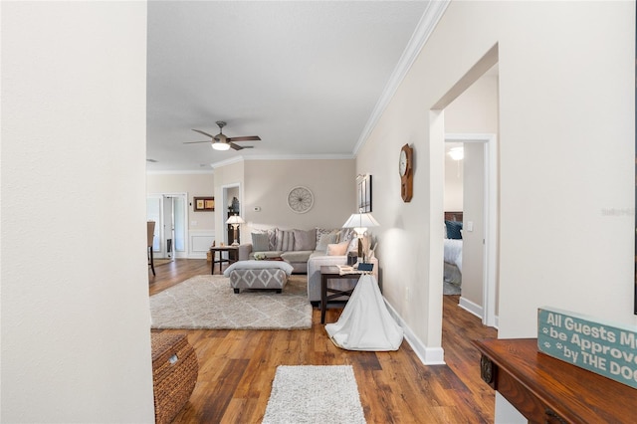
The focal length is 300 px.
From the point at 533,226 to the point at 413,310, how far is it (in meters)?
1.78

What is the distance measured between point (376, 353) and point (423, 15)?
9.10ft

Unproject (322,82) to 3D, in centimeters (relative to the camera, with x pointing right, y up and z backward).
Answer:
(5, 144, -338)

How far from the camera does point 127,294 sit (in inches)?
39.3

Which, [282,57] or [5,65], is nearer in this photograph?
[5,65]

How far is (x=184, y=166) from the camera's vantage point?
8.65 m

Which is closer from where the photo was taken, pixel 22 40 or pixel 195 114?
pixel 22 40

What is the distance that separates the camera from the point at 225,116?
4523mm

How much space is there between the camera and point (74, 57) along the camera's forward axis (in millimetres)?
773

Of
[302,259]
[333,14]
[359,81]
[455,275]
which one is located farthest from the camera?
[302,259]

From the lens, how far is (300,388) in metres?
2.12

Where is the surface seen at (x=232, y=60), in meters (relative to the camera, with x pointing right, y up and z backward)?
(-0.82, 1.44, -2.88)

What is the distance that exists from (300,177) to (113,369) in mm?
6672

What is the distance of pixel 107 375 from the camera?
90 centimetres

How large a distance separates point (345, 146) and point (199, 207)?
16.8 feet

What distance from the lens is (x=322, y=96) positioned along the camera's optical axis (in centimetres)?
378

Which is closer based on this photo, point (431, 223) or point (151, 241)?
point (431, 223)

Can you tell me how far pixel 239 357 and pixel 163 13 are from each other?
2786mm

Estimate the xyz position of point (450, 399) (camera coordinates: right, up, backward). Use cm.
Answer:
(88, -125, -203)

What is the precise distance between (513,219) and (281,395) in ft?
5.85

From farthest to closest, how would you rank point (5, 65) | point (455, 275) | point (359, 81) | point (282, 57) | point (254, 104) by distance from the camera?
point (455, 275) > point (254, 104) > point (359, 81) > point (282, 57) > point (5, 65)

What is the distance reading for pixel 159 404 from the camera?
1628 mm

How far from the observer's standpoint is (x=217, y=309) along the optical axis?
4016 mm
